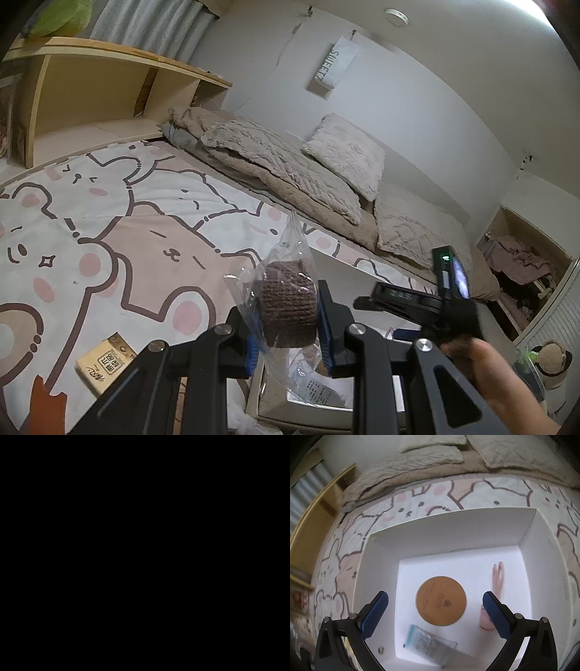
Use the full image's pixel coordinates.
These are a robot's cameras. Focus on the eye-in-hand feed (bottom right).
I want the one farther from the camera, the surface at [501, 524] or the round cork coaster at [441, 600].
round cork coaster at [441, 600]
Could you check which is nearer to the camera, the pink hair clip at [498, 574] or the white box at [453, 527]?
white box
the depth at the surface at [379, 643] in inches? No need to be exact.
6
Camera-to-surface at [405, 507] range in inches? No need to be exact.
15
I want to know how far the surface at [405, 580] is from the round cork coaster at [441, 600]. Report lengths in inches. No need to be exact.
4
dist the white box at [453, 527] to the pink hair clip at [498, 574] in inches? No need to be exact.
5
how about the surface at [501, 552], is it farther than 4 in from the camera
Yes
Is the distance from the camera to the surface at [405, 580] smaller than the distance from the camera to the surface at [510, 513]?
No
